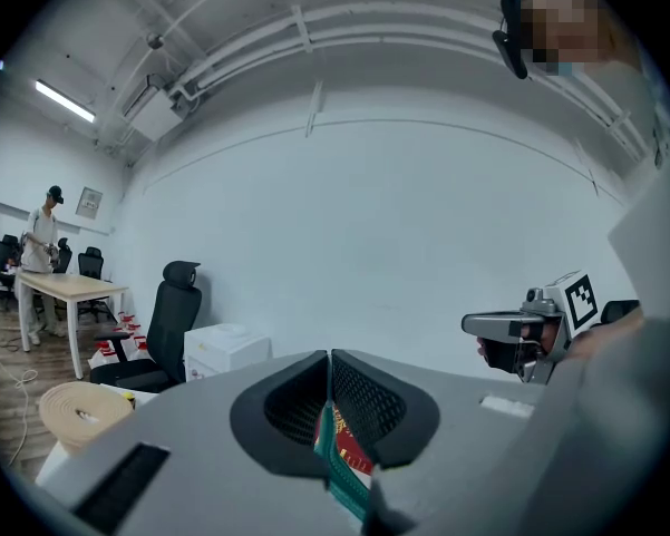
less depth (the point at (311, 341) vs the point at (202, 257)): The point at (311, 341)
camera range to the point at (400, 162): 77.2cm
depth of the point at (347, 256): 78.1cm
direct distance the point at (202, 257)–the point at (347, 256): 100.9cm
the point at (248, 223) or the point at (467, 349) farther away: The point at (248, 223)
